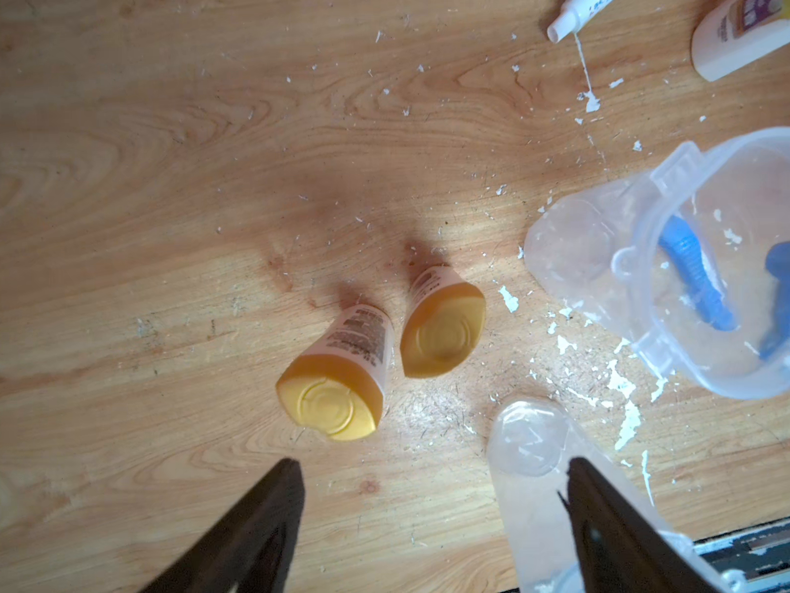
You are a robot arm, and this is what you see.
distance from fingertips to the small white bottle seen at (x=745, y=27) (millimeters)?
283 millimetres
